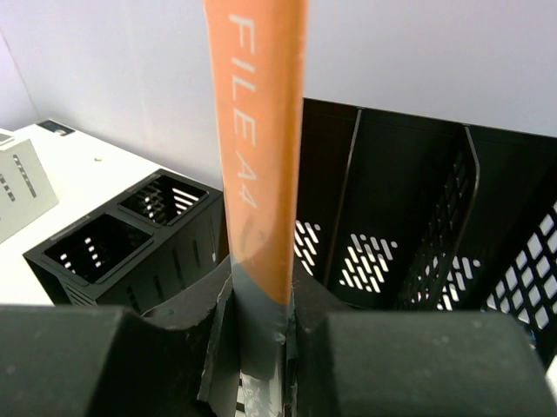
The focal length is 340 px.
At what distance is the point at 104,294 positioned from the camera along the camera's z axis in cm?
29.9

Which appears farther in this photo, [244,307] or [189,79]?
[189,79]

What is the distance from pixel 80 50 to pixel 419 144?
0.67 metres

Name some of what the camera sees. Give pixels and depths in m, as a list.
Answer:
- rack (410, 226): 0.325 m
- folder (257, 130): 0.062 m

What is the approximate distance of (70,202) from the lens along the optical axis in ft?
1.95

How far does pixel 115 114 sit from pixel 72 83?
0.402 ft

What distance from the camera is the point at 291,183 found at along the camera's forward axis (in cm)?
6.8

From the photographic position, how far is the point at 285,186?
0.07 metres

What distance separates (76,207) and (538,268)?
646 millimetres

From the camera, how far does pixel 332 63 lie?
42.3 centimetres

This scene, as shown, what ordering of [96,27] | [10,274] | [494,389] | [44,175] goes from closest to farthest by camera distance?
[494,389] < [10,274] < [44,175] < [96,27]

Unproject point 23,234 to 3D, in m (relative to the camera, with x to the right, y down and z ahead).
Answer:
(-0.403, 0.032, 0.531)

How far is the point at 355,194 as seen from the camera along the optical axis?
320 millimetres

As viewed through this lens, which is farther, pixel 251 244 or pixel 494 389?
pixel 251 244

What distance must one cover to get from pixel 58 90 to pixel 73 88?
0.06m

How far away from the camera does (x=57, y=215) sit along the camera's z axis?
0.57 meters

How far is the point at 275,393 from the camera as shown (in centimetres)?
10.6

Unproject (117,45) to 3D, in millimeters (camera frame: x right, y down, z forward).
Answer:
(-285, -296, 594)
